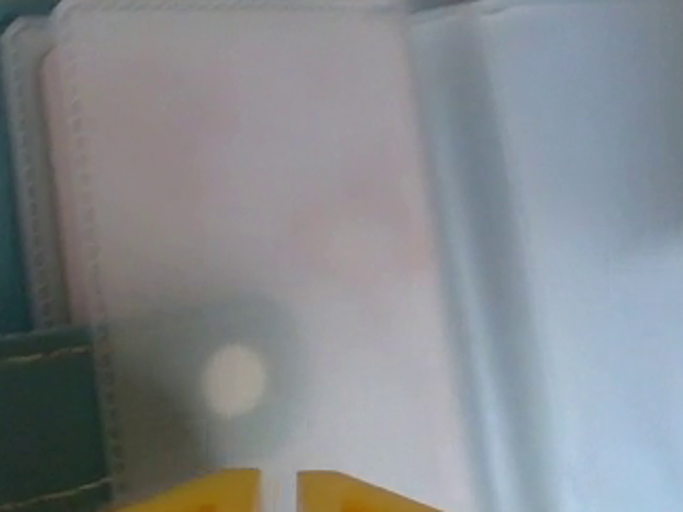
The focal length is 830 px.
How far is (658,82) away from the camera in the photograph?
152mm

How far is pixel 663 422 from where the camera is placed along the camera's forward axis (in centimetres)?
14.8

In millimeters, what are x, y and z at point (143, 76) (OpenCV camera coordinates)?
(-25, -23, 104)

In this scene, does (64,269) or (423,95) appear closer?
(64,269)

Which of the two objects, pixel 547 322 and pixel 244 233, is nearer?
pixel 244 233

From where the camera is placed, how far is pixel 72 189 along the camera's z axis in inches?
3.91

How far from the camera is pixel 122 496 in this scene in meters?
0.10

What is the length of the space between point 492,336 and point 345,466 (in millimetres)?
32

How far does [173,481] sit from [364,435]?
28mm

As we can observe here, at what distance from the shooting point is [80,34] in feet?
0.33

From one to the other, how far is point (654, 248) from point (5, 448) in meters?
0.11

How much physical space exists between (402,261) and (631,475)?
56 millimetres

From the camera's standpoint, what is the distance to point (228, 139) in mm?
110

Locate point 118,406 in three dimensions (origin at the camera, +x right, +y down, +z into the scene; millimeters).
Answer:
(-27, 18, 99)

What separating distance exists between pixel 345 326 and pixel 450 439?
25 mm

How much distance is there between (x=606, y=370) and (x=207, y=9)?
0.284ft

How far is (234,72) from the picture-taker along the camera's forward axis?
0.11 meters

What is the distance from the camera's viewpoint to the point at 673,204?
15.2 centimetres

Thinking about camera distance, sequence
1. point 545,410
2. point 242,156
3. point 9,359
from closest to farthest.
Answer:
point 9,359 < point 242,156 < point 545,410

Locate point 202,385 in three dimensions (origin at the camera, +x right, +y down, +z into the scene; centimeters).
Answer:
(-1.8, 1.6, 10.5)

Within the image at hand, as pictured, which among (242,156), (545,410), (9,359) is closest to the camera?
(9,359)

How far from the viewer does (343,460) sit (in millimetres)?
116

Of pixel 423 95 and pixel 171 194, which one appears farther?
pixel 423 95
